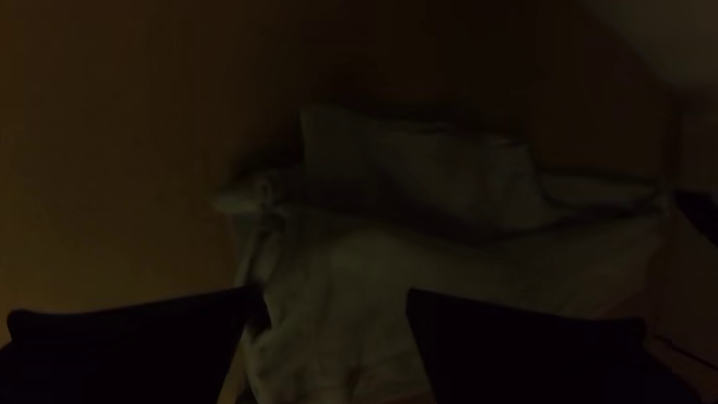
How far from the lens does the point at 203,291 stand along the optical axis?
0.17 meters

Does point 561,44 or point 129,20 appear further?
point 561,44

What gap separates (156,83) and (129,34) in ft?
0.14

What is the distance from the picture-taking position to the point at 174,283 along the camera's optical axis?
6.36 inches

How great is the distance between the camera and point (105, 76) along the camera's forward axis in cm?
13.4

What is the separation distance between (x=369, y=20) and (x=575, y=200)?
0.798 feet

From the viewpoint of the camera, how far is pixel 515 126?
0.23 meters

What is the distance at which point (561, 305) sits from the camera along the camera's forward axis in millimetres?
271

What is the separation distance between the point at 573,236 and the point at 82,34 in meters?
0.42

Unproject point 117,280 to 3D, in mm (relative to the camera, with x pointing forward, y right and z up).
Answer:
(149, -146, -47)

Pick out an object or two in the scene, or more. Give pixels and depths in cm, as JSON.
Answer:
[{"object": "wrinkled shirt", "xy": [348, 303], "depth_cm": 17.0}]

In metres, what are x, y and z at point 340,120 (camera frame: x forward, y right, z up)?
(0.163, -0.009, 0.043)

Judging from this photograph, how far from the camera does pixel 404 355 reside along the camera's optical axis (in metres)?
0.19

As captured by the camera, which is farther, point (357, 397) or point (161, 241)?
point (357, 397)

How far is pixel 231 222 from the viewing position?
16.7cm

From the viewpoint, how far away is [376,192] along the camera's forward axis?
0.576 feet
